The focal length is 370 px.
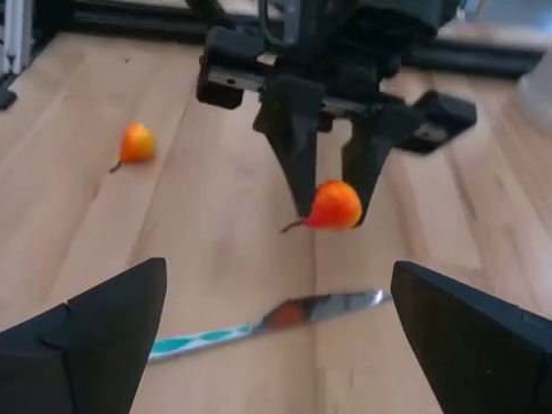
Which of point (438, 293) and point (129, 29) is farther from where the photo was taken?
point (129, 29)

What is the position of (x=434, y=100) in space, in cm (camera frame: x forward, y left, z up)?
(25.0, -10.3, 6.9)

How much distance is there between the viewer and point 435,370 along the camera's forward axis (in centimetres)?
8.8

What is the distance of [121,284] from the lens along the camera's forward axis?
8.3cm

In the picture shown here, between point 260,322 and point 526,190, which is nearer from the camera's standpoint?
point 260,322

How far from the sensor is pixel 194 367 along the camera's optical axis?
22.7 centimetres

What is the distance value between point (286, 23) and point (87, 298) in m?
0.508

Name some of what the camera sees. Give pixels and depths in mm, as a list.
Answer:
- table [243, 259]: 283 mm

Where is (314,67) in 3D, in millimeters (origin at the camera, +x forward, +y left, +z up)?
(234, -24, 87)

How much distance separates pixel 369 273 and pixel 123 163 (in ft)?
0.767

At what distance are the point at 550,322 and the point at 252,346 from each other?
196mm

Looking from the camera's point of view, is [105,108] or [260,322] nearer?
[260,322]

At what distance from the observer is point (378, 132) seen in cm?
23.7

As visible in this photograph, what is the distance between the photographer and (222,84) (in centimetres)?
24.5

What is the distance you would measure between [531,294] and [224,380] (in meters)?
0.240

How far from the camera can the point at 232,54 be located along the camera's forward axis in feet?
0.694

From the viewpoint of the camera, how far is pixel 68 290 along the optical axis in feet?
0.813

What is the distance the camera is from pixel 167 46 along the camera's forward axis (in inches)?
19.09
